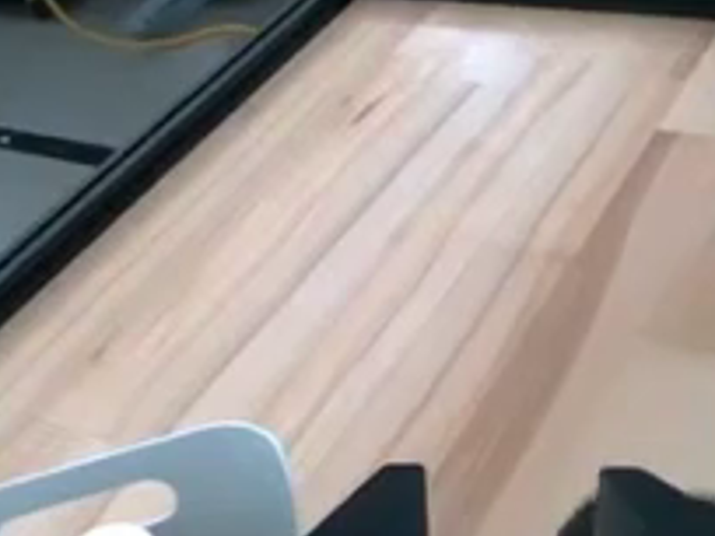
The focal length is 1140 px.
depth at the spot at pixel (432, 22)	72 cm.
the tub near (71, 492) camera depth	36 cm.
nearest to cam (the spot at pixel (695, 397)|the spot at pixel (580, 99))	The spot at pixel (695, 397).
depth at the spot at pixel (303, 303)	53 cm.
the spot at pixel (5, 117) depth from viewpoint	269 cm.
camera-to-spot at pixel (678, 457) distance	41 cm.
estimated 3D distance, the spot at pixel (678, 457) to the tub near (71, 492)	21 cm.
